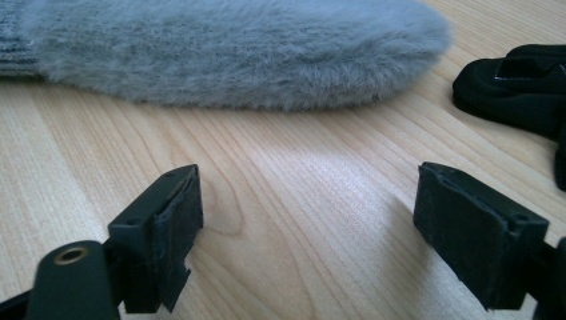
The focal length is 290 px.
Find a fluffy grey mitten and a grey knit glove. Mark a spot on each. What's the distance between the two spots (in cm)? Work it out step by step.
Fluffy grey mitten: at (287, 55), depth: about 10.4 cm
Grey knit glove: at (18, 62), depth: about 11.9 cm
Difference in the image plane: about 11.0 cm
Depth difference = 11.9 - 10.4 = 1.5 cm
Straight-line distance = sqrt(difference in the image plane^2 + depth difference^2) = sqrt(11.0^2 + 1.5^2) = 11.1 cm
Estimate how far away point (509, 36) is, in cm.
15.0
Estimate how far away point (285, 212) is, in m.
0.104
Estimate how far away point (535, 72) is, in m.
0.118
